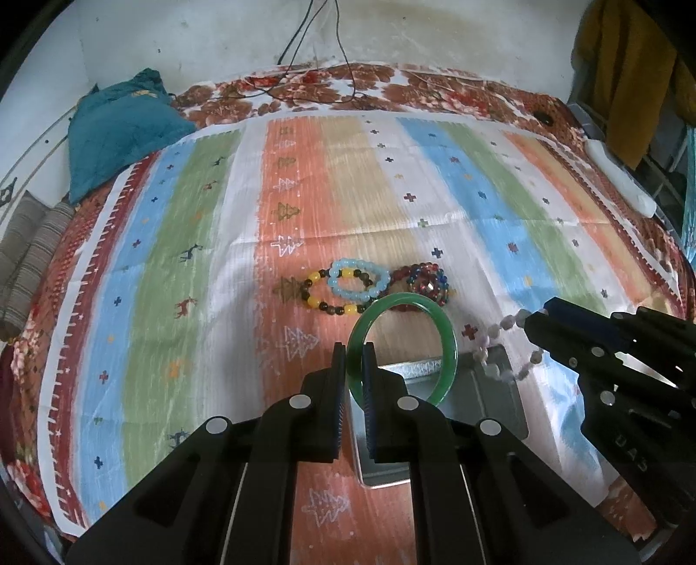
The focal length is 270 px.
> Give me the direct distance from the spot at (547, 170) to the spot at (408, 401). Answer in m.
About 0.770 m, straight-line.
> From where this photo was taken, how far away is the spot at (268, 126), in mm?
Its depth is about 527 mm.
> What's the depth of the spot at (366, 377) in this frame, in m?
It's about 0.096 m away.
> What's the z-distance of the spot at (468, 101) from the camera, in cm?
About 68.4 cm.
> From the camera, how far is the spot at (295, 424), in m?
Its depth is about 0.070 m.
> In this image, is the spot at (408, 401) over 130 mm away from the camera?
nope
